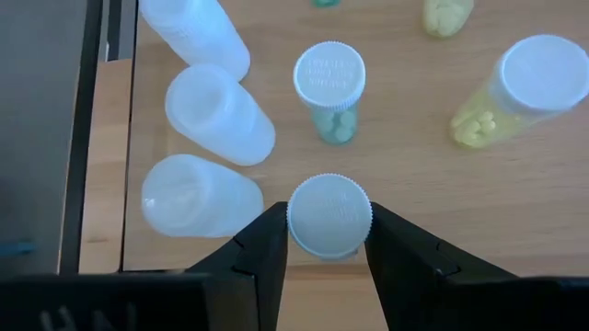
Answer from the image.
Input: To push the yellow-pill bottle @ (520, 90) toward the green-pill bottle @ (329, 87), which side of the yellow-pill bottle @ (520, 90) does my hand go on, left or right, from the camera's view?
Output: right
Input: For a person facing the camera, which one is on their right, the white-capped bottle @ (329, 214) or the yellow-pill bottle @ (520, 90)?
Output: the white-capped bottle
